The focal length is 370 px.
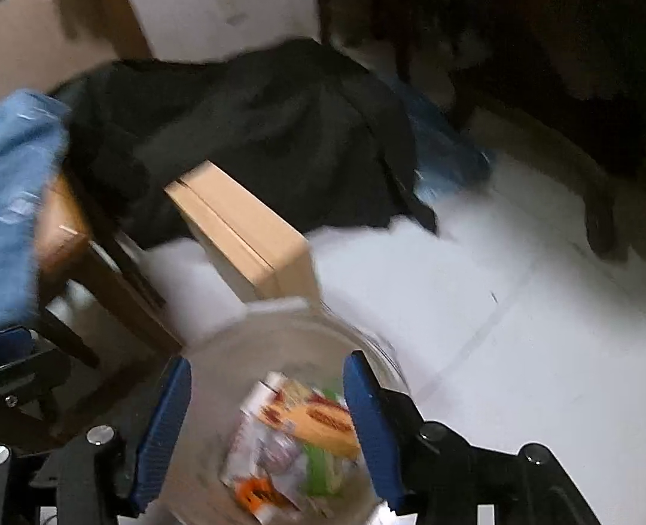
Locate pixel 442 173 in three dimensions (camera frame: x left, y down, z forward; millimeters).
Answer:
(-269, -195, 770)

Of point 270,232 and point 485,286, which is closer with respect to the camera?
point 270,232

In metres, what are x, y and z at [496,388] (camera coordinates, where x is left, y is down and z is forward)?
(-0.290, 0.200, 0.528)

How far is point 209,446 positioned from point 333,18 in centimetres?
145.4

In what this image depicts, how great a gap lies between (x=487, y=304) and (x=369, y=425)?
1.972ft

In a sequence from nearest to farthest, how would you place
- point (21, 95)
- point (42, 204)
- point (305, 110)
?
point (42, 204) < point (21, 95) < point (305, 110)

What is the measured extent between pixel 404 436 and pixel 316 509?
1.198 ft

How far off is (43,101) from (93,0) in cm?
82.1

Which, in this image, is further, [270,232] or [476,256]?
[476,256]

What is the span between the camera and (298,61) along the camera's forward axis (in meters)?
0.923

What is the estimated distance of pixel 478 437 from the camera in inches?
19.15

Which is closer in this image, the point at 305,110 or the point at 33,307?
the point at 33,307

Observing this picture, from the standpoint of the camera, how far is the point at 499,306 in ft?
2.016

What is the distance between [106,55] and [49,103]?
28.08 inches

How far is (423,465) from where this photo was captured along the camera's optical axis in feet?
0.238

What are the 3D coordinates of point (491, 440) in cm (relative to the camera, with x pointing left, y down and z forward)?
(-27.3, 26.8, 48.0)

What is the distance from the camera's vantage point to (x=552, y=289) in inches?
24.33

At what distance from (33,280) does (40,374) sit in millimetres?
93

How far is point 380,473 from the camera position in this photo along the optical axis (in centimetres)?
7.9

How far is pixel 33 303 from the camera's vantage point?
169 mm

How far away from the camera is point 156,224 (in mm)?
743

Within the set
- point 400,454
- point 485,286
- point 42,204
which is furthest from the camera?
point 485,286

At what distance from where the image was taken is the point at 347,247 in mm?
731
